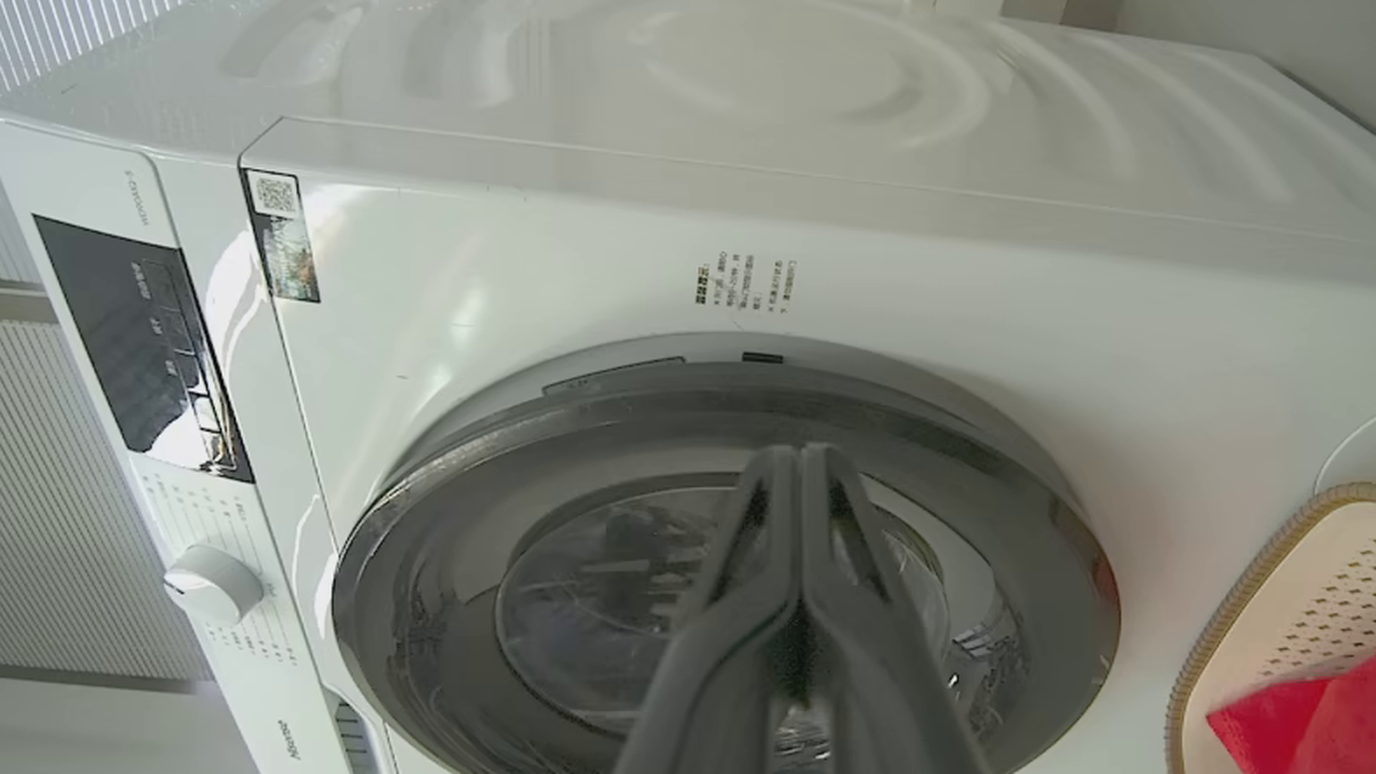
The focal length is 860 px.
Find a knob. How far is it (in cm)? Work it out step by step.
Pixel: (210, 584)
Edge pixels: (182, 555), (242, 616)
Apparent span = sqrt((242 - 182)**2 + (616 - 555)**2) = 86 px
Actual span ~ 5.3 cm
Distance from the camera = focal length * actual span / apparent span = 860 * 5.3 / 86 = 53.0 cm
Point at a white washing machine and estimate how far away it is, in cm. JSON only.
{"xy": [514, 231], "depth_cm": 38.4}
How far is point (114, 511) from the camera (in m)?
1.598
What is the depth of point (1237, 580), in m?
0.521
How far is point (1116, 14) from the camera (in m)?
0.995
